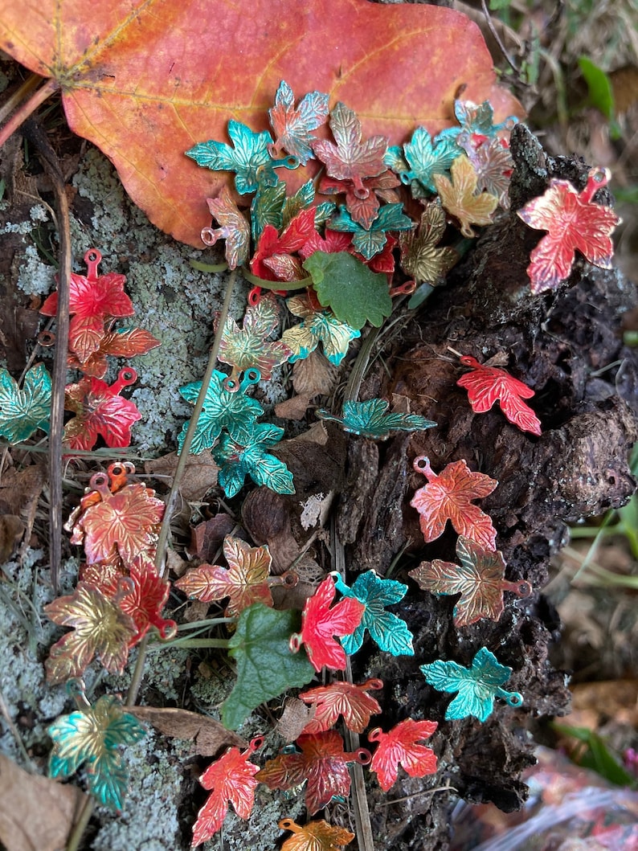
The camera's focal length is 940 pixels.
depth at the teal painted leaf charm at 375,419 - 0.142 metres
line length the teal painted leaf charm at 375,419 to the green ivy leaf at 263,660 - 0.039 metres
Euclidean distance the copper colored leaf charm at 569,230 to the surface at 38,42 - 0.080 metres
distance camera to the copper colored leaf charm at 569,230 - 0.138 metres
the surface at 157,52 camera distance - 0.138 metres
